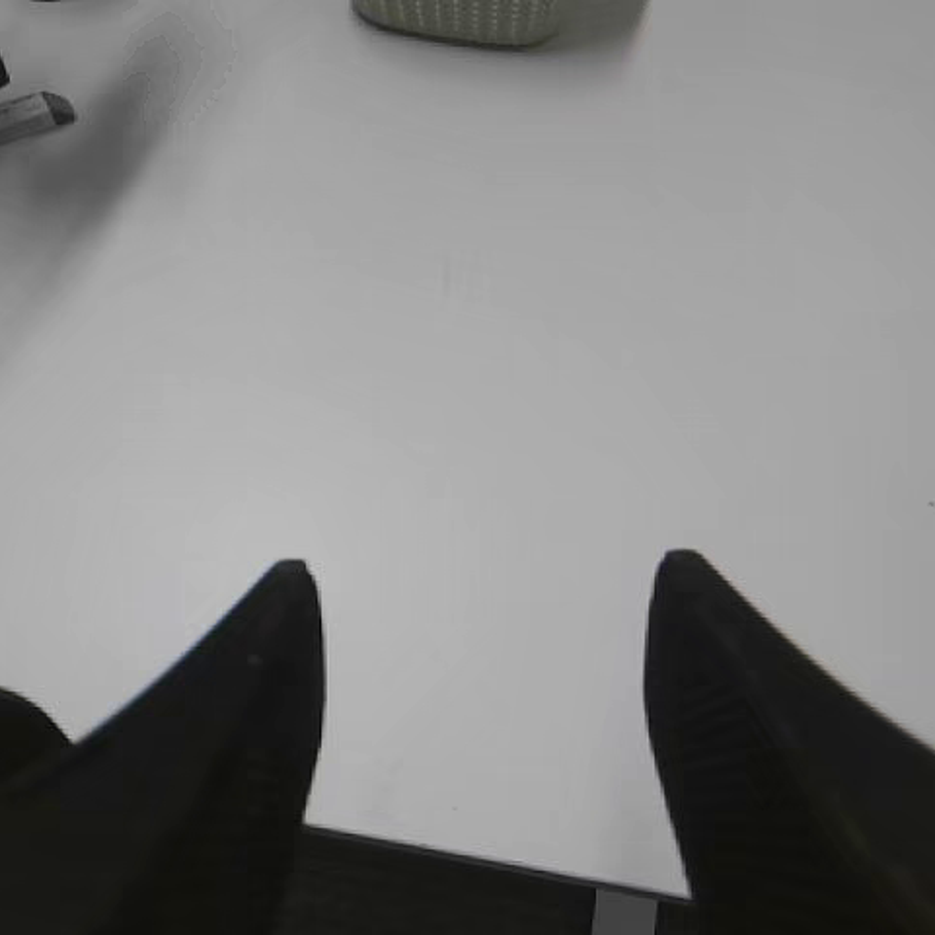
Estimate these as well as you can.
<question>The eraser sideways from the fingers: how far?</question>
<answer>The left-right offset of the eraser with respect to the end effector is 21.8 cm to the left.</answer>
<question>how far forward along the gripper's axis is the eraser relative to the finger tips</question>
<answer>For the fingertips to be even with the eraser, the arm must advance 37.1 cm.</answer>
